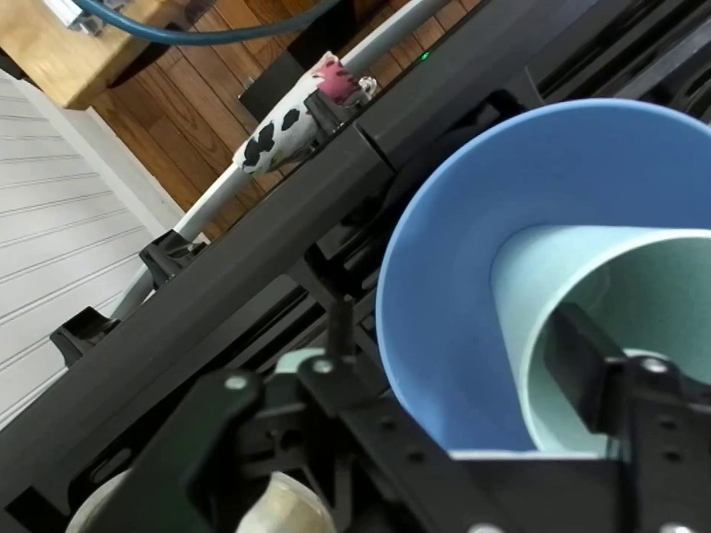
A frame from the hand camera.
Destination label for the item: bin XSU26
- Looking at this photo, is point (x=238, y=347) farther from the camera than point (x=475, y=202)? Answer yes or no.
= yes
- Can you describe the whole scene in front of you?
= A blue bowl with a pale green cup lying in it sits over a black, slatted surface, with dark gripper parts in the foreground. Beyond a black rail there is a grey pole with a black, white and pink cow-patterned object on it. Wooden flooring and white panelling are visible in the background.
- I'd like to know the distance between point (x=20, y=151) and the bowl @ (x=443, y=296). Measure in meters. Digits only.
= 0.901
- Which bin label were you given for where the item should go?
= XSU26
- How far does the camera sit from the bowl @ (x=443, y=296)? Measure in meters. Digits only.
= 0.283
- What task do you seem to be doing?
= Handling a cup in a bowl
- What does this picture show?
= It shows a close view past a black gripper of a pale green cup inside a blue bowl, with a black rail, a grey pole and a wooden floor behind.
